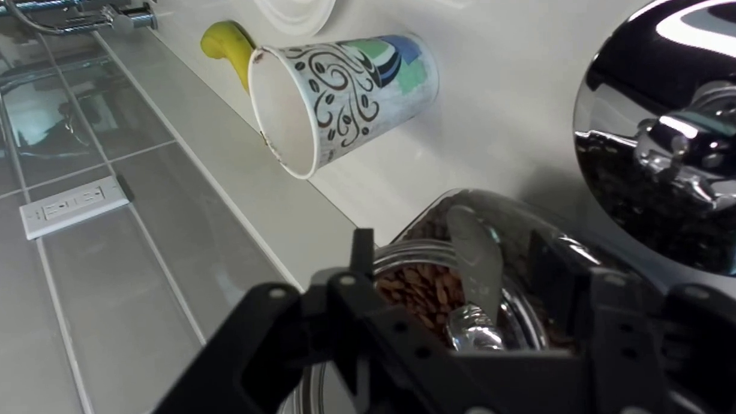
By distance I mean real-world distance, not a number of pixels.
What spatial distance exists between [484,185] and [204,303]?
30.7 centimetres

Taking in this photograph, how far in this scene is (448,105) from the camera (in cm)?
32.2

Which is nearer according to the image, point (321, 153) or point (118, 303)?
point (321, 153)

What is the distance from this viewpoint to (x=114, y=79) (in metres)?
0.837

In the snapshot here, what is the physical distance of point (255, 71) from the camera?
0.300 metres

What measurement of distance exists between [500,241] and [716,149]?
95 millimetres

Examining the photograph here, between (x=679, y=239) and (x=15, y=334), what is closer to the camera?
(x=679, y=239)

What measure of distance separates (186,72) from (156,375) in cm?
62.6

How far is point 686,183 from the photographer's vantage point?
197mm

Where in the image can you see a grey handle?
(477,252)

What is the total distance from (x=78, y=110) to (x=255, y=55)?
0.629 metres

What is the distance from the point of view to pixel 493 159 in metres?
0.307

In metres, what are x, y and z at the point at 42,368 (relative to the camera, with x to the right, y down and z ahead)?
(-0.296, 0.147, 0.400)

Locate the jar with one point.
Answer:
(558, 240)

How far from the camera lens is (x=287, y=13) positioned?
0.437 meters

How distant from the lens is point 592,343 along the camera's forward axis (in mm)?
91

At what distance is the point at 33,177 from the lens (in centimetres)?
60.7

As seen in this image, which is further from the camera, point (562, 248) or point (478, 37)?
point (478, 37)

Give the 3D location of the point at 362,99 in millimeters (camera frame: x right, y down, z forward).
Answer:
(-3, -68, 277)
